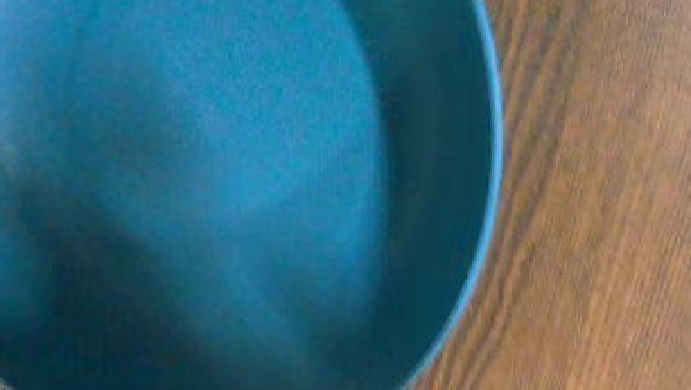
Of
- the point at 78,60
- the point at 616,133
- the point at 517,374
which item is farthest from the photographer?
the point at 78,60

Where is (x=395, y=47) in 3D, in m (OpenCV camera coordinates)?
(0.016, -0.044, 0.178)

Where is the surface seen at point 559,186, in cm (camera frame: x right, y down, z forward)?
(6.5, -0.3, 17.4)

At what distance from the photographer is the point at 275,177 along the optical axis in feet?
0.67

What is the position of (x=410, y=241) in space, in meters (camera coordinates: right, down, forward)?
(0.021, 0.015, 0.187)

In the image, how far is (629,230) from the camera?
16.9 cm

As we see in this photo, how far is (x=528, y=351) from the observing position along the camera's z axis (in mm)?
187

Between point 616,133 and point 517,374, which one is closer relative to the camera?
point 616,133

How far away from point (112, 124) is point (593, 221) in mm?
168

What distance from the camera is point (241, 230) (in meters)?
0.21

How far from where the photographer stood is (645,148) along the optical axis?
0.16 metres

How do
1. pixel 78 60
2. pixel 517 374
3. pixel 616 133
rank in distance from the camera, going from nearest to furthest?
pixel 616 133, pixel 517 374, pixel 78 60

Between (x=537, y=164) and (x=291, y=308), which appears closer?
(x=537, y=164)

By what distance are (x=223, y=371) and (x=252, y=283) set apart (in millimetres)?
33

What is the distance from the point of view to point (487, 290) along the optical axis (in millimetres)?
188

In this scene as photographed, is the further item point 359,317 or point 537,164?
point 359,317

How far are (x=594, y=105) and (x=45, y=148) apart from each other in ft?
0.62

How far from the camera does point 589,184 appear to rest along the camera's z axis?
17.0cm

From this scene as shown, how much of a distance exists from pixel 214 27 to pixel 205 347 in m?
0.11

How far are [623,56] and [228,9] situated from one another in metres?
0.12

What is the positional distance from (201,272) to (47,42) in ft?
0.32

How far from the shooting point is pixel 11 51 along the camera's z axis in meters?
0.22

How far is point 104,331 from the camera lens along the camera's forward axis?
0.21m
